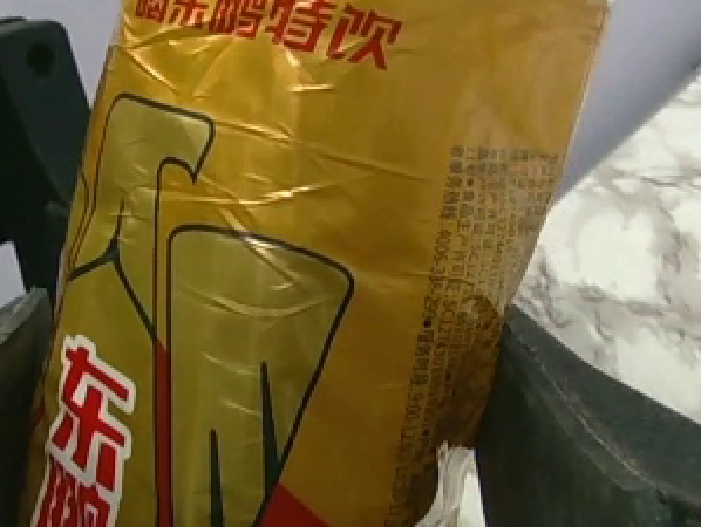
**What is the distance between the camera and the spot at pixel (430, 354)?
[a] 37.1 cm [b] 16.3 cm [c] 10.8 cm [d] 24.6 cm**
c

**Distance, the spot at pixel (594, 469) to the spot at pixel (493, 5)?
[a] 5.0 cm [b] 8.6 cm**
a

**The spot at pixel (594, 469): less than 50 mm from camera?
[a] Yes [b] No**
b

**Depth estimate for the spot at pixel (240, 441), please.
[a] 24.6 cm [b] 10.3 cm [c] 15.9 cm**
b

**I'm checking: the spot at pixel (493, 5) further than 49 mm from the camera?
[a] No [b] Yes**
b

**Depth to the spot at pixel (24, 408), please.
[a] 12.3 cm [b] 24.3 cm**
a

